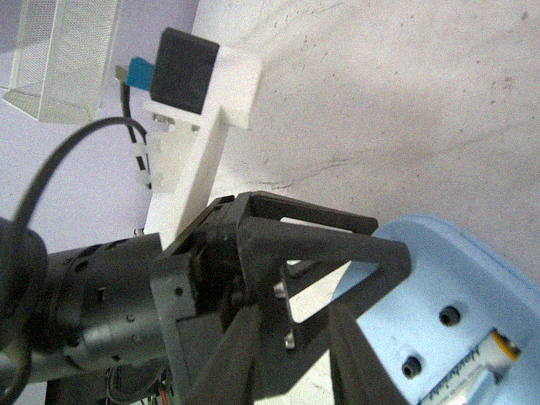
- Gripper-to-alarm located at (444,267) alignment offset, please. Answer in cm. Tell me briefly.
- Just 6.7 cm right and 0.3 cm up.
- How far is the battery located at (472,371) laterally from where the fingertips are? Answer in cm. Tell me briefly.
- Something like 7.1 cm right.
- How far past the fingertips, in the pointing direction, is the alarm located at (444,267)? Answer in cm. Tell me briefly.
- 2.2 cm or so.
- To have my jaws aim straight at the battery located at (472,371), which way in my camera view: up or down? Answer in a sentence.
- I'd say down.
